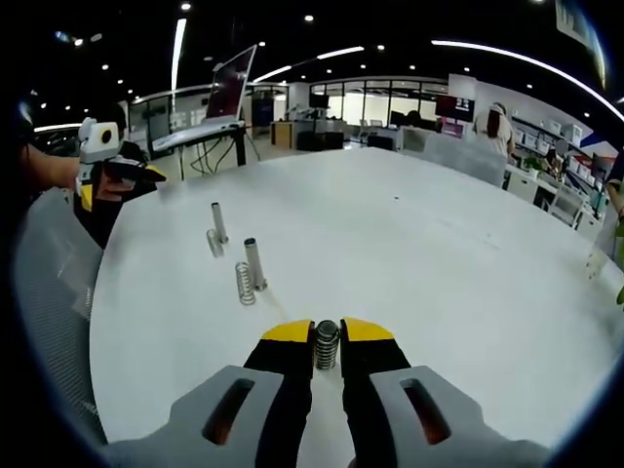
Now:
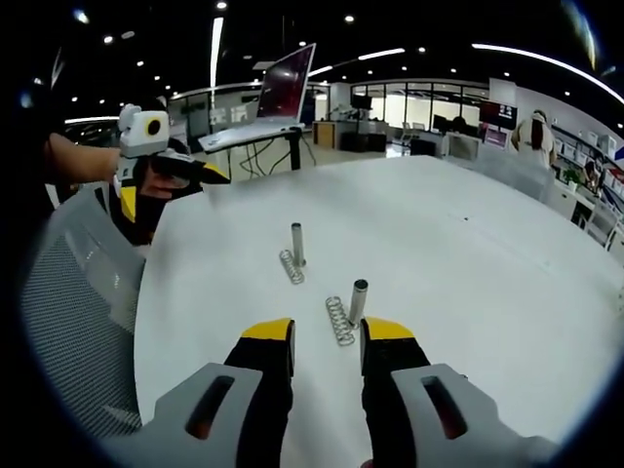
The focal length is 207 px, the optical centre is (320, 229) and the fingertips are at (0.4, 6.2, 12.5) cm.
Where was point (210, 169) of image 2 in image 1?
[151, 169]
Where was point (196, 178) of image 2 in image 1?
[142, 180]
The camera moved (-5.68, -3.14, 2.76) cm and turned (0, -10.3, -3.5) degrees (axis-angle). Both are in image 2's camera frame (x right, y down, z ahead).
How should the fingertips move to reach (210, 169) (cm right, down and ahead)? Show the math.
Same point in image 1: (151, 169)
Lens distortion: too large to triangulate
Depth ≈ 26.1 cm
Right of the camera ≈ -15.9 cm
Down from the camera ≈ -8.7 cm
From the fingertips = (right, down, depth) - fingertips = (-15.9, -8.7, 26.1) - (0.4, 6.2, 12.5) = (-16.3, -14.9, 13.6) cm
Would closing now pinch that exact spot? no
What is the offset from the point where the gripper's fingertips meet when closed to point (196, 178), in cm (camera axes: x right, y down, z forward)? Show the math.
Same point in image 1: (142, 180)
Lens distortion: too large to triangulate
Depth ≈ 25.7 cm
Right of the camera ≈ -18.0 cm
Down from the camera ≈ -7.3 cm
From the fingertips = (right, down, depth) - fingertips = (-18.0, -7.3, 25.7) - (0.4, 6.2, 12.5) = (-18.4, -13.5, 13.2) cm
Would closing now pinch that exact spot? no
